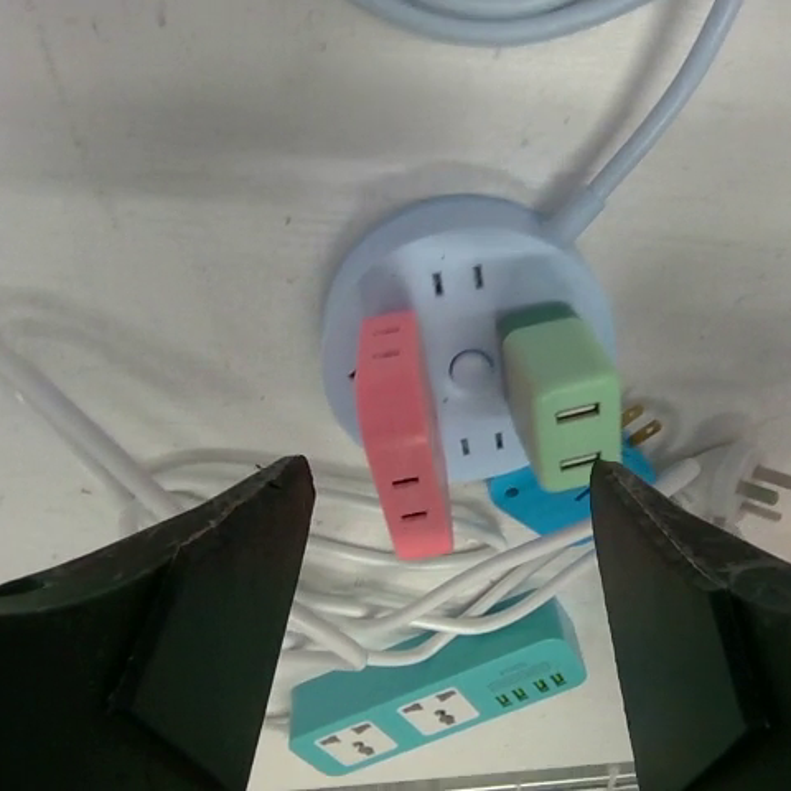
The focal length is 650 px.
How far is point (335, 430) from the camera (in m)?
0.264
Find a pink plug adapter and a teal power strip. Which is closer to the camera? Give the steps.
Pink plug adapter: at (394, 399), depth ≈ 16.4 cm
Teal power strip: at (355, 720), depth ≈ 33.1 cm
Depths: 16.4 < 33.1
Closer to the camera: pink plug adapter
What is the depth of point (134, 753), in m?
0.077
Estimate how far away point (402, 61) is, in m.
0.191
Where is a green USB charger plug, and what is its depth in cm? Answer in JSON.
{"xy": [559, 374], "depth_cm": 17.6}
